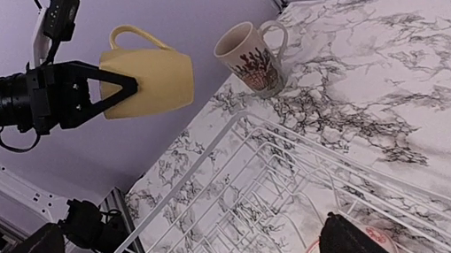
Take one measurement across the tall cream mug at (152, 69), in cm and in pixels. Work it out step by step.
Physical span ≈ 8.2 cm
Edges: (114, 72), (192, 66)
Span in pixels = √((192 − 114)² + (72 − 66)²) = 78 px
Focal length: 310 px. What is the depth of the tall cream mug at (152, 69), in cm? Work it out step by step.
Depth = focal length × physical span ÷ span in pixels = 310 × 8.2 ÷ 78 = 32.6 cm
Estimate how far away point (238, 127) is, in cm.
60.8
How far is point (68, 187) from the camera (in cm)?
74.8
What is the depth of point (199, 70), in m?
0.832
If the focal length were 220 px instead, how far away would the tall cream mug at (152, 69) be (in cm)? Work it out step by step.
Depth = focal length × physical span ÷ span in pixels = 220 × 8.2 ÷ 78 = 23.1 cm
